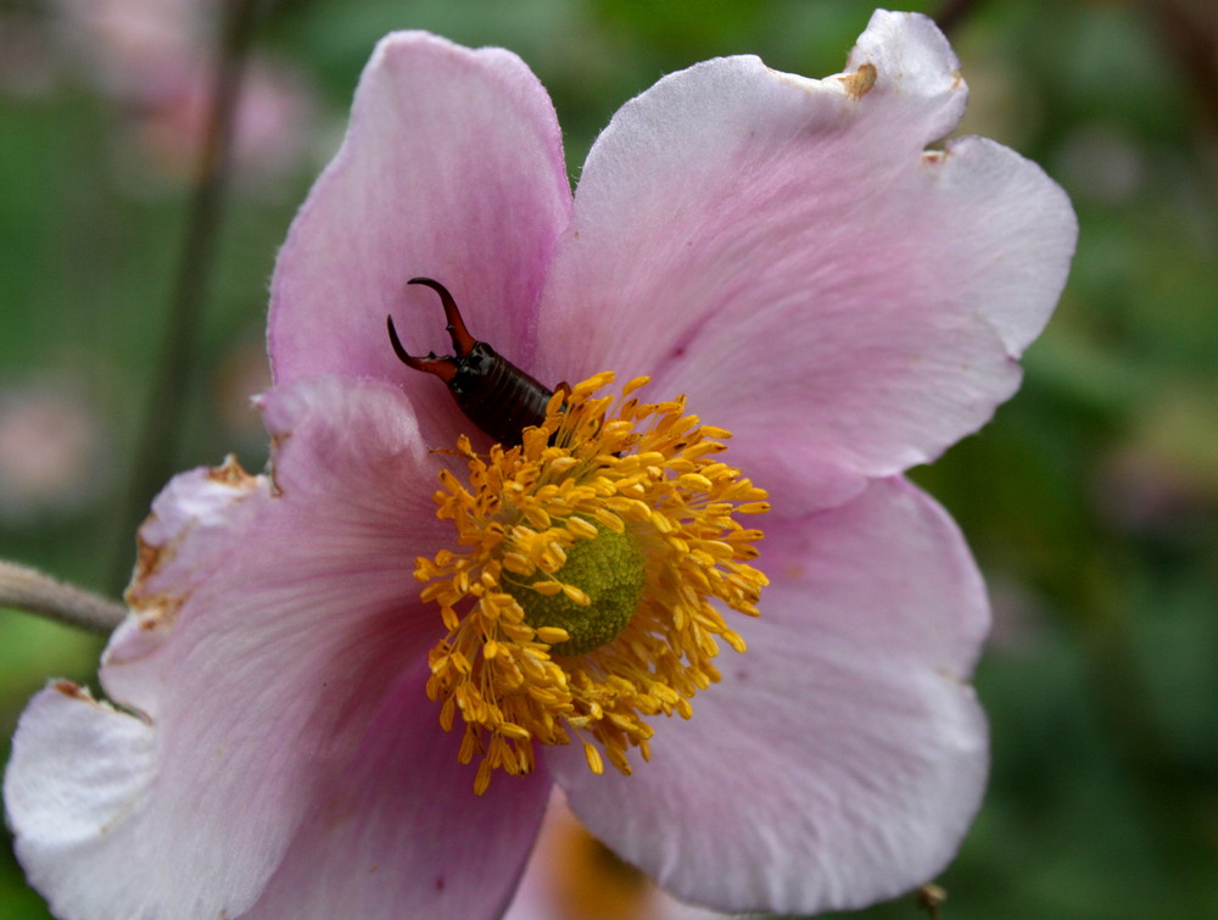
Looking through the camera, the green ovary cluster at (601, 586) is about 0.096 m away.
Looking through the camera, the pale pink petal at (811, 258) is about 0.097 m away.
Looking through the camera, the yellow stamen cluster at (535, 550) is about 0.093 m away.
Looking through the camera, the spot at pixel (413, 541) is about 0.095 m away.
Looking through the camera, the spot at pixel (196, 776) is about 0.086 m away.
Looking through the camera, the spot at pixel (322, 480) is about 0.087 m away.
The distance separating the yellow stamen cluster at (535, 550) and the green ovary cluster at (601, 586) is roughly 0.005 m.
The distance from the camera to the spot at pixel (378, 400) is 0.088 m.
